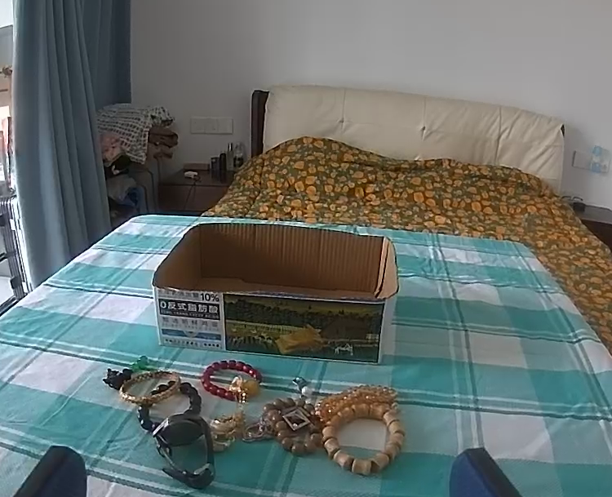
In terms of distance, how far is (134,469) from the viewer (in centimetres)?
39.4

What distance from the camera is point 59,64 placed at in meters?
1.845

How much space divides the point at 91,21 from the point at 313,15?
46.90 inches

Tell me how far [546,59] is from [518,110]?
1.271 ft

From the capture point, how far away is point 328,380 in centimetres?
54.1

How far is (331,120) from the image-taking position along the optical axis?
8.529 feet

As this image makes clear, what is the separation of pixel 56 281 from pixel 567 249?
186.4 centimetres

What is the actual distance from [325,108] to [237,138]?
1.883 feet

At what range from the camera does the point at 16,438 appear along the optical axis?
0.407 m

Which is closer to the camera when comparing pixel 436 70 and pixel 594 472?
pixel 594 472

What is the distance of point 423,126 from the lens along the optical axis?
8.334ft

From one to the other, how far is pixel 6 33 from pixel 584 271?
10.007ft

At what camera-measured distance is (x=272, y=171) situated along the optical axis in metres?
2.443

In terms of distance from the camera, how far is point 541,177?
2.540m

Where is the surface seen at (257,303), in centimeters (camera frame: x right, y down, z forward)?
(-5.4, 6.2, 56.0)

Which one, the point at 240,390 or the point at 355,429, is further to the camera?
the point at 240,390

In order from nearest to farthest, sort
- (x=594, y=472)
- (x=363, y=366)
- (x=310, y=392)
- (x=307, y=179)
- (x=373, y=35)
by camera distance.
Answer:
(x=594, y=472)
(x=310, y=392)
(x=363, y=366)
(x=307, y=179)
(x=373, y=35)

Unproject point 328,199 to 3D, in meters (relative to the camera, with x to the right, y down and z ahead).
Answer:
(0.103, -0.225, 2.296)

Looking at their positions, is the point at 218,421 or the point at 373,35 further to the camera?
the point at 373,35

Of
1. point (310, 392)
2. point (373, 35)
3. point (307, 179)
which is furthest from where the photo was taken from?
point (373, 35)

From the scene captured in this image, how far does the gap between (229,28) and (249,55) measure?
7.85 inches

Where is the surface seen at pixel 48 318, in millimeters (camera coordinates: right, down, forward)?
(-362, 92, 636)

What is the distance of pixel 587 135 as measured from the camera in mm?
2585
